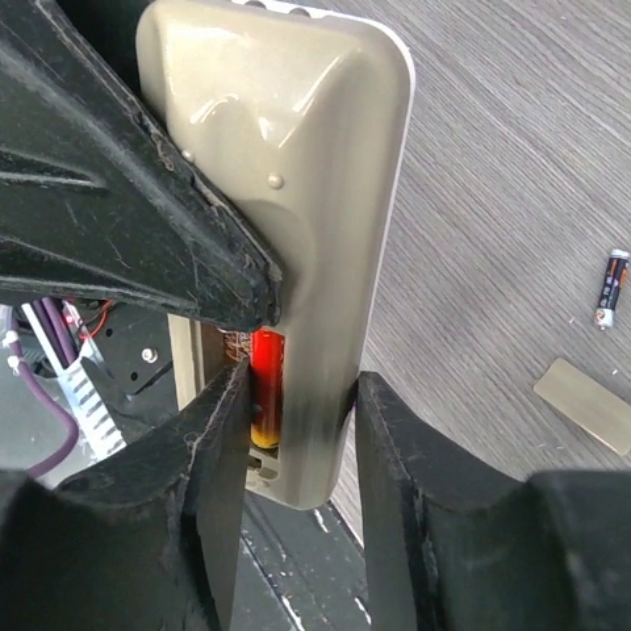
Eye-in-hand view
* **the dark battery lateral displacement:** right: 165 millimetres
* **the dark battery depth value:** 300 millimetres
